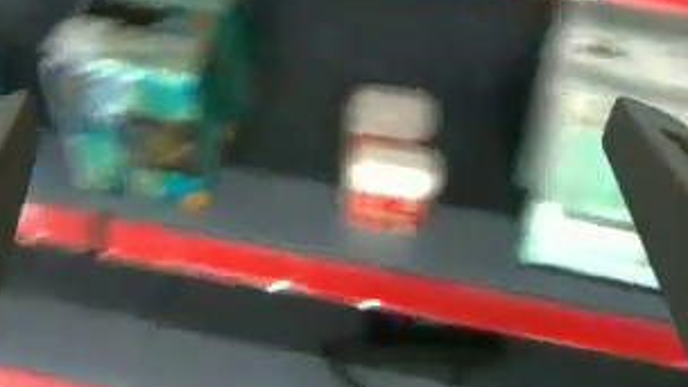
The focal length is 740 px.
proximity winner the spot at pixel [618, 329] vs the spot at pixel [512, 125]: The spot at pixel [618, 329].
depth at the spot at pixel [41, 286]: 101 cm.
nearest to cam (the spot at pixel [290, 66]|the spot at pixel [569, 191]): The spot at pixel [569, 191].
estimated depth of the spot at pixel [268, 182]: 78 cm.
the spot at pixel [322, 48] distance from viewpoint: 88 cm.
